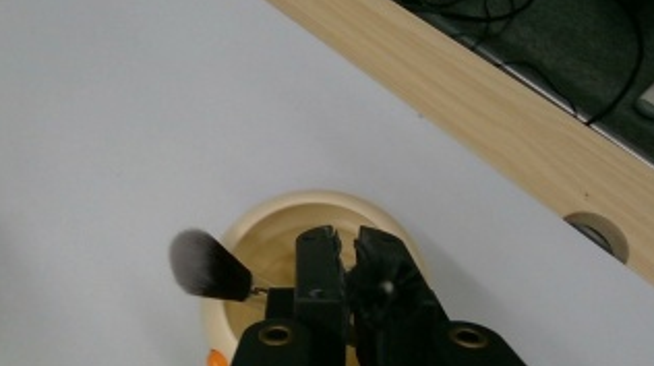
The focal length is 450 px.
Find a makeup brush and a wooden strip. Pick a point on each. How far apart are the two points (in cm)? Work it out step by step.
Makeup brush: at (214, 276), depth ~ 16.8 cm
Wooden strip: at (578, 172), depth ~ 33.9 cm
Gap in the image plane ~ 25.1 cm
Depth gap = 33.9 - 16.8 = 17.1 cm
Total distance = sqrt(gap in the image plane**2 + depth gap**2) = sqrt(25.1**2 + 17.1**2) = 30.4 cm
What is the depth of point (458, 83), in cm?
38.1
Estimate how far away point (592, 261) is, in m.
0.286
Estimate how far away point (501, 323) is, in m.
0.274
